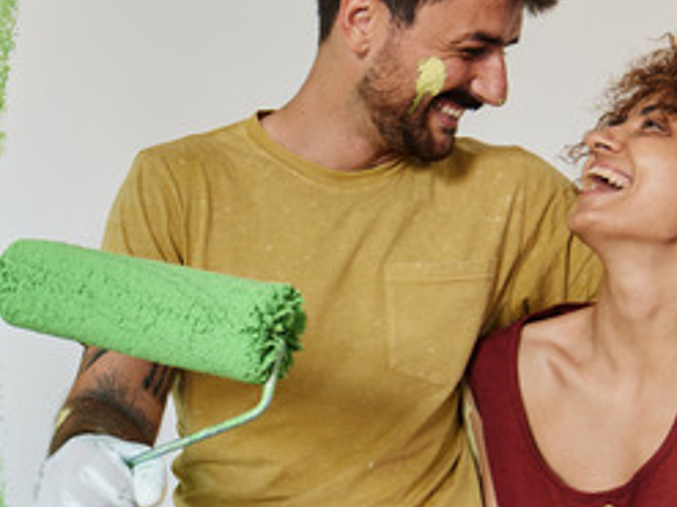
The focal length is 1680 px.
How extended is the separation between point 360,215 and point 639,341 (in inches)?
10.5

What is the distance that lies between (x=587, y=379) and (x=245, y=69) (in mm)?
760

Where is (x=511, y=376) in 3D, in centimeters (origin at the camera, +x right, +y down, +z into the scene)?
(15, 11, 148)

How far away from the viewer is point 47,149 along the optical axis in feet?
6.17

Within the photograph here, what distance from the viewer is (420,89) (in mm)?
1551

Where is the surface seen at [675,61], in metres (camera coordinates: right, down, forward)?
(0.28, -0.16, 1.47)

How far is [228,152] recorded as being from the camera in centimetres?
154

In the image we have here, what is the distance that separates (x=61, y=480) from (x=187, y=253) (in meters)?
0.30

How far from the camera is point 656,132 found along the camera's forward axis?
1.44m

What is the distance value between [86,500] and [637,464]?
1.53 ft

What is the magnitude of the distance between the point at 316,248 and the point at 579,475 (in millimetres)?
299

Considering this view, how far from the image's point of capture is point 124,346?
4.00 feet

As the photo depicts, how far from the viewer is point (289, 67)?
6.86ft

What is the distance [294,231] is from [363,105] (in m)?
0.15

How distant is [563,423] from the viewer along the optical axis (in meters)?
1.45

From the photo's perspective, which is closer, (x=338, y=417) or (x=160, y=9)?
(x=338, y=417)

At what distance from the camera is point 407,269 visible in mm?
1505

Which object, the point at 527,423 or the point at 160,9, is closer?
the point at 527,423

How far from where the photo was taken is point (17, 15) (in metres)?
1.86

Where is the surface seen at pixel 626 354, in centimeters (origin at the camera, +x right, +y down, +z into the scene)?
(24, 9, 144)
